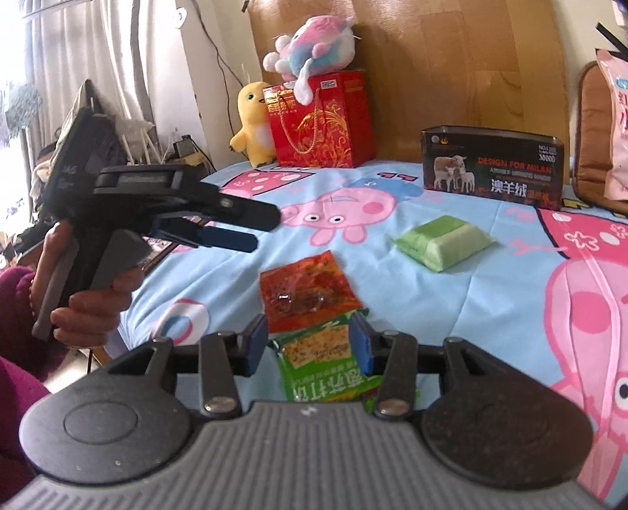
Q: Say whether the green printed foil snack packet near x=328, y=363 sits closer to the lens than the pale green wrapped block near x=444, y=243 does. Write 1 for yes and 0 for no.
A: 1
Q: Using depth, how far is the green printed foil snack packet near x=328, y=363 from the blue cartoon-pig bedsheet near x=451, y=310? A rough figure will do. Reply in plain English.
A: Straight-line distance, the green printed foil snack packet near x=328, y=363 to the blue cartoon-pig bedsheet near x=451, y=310: 9 cm.
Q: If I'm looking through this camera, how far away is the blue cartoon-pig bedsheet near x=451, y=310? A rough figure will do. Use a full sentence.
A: The blue cartoon-pig bedsheet near x=451, y=310 appears at a camera distance of 18 cm.
